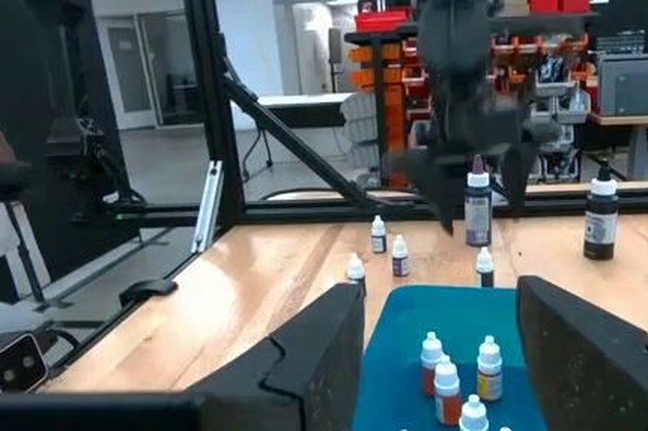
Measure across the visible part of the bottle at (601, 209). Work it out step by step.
Physical size ≈ 11.5 cm
Edges: (599, 259), (604, 168)
Apparent size = √((604 - 599)² + (259 - 168)²) = 91 px
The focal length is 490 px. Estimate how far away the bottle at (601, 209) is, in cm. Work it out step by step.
Distance from the camera = focal length · physical size / apparent size = 490 · 11.5 / 91 = 61.9 cm
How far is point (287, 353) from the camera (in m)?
0.068
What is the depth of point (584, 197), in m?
0.806
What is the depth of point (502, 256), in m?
0.642
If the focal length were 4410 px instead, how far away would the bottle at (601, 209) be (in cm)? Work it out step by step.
Distance from the camera = focal length · physical size / apparent size = 4410 · 11.5 / 91 = 557.3 cm
